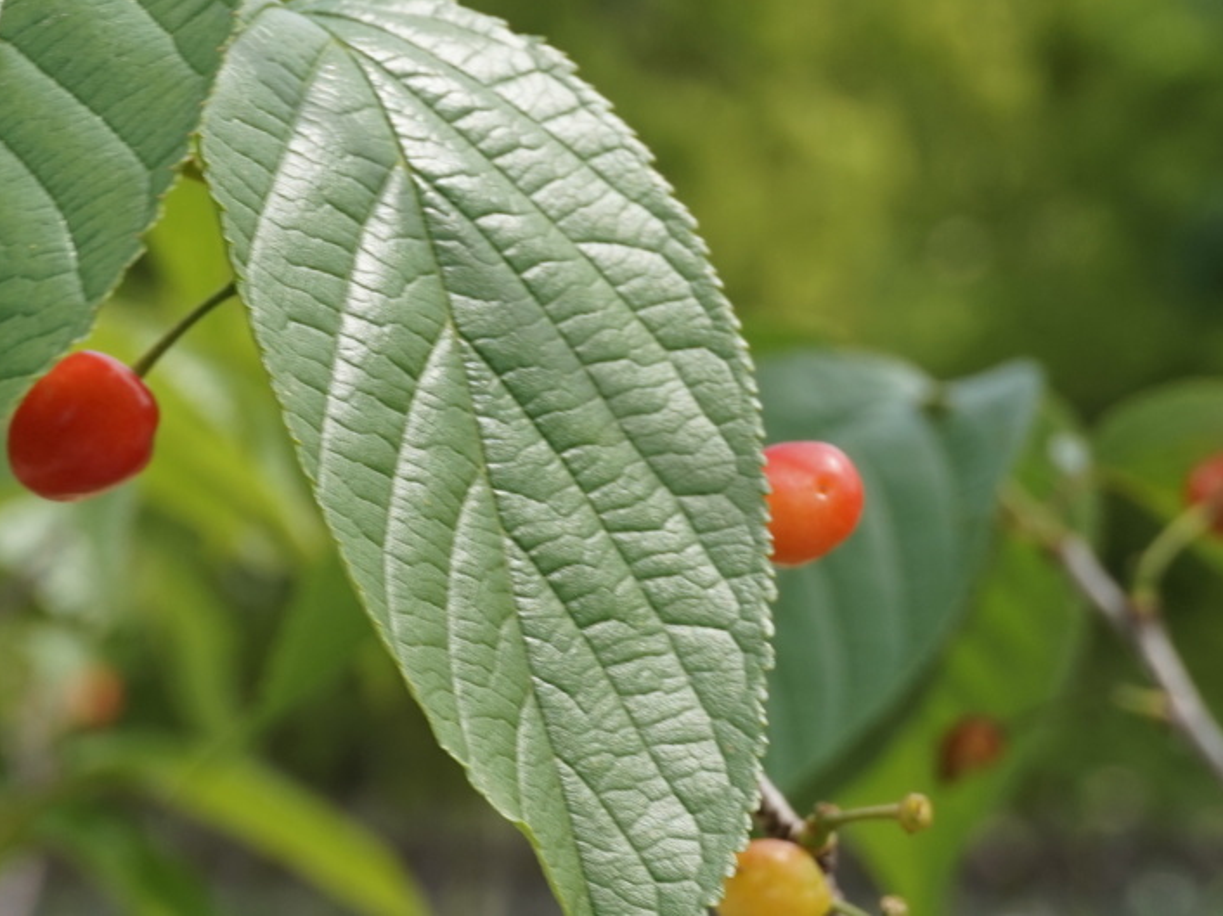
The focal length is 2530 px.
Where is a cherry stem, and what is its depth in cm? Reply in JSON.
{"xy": [887, 812], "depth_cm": 16.1}
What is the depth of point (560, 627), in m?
0.146
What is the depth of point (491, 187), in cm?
15.8
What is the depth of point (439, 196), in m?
0.157
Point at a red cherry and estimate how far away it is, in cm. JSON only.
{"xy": [82, 428], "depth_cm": 17.3}
